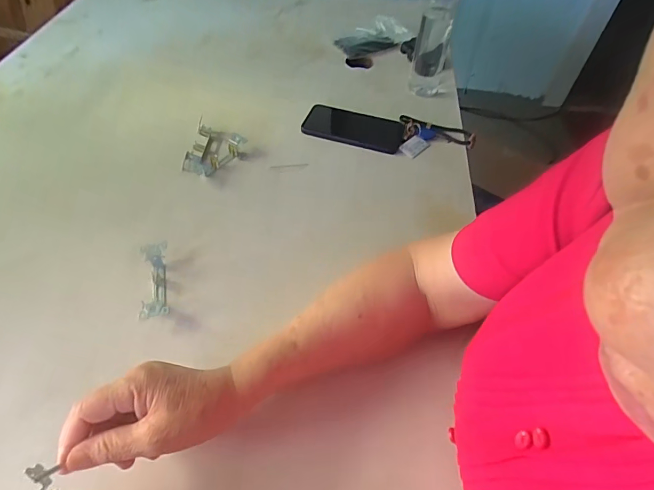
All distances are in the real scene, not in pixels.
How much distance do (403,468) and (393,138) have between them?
0.486 m

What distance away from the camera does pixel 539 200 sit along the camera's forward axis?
30.5cm

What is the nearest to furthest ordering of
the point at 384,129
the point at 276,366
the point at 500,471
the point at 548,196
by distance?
the point at 500,471
the point at 548,196
the point at 276,366
the point at 384,129

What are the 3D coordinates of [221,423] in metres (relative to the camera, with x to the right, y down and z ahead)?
(-0.087, 0.148, 0.329)

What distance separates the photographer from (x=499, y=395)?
0.286 metres

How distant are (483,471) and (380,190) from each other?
42.3 cm

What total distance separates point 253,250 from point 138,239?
0.151 meters

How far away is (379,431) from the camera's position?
40.1 cm

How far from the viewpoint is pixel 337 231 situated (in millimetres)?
608

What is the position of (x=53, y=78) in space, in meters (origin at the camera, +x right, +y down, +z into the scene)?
(-0.522, -0.317, 0.758)

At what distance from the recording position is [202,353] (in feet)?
1.458

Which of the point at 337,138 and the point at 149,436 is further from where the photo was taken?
the point at 337,138

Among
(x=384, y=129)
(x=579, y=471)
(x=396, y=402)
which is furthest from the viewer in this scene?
(x=384, y=129)

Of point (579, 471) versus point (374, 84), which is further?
point (374, 84)

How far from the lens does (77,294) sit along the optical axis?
19.12 inches

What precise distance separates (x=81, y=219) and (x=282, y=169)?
0.297m

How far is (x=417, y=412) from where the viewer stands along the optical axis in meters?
0.412

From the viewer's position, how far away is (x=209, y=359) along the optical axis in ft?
1.460

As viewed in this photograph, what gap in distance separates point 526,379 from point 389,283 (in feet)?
0.519

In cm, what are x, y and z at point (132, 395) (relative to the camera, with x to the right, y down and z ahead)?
(-15.3, 11.8, 31.2)

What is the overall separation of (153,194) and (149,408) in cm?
33.8

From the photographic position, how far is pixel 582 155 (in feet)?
0.905

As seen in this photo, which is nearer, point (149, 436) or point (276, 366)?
point (149, 436)
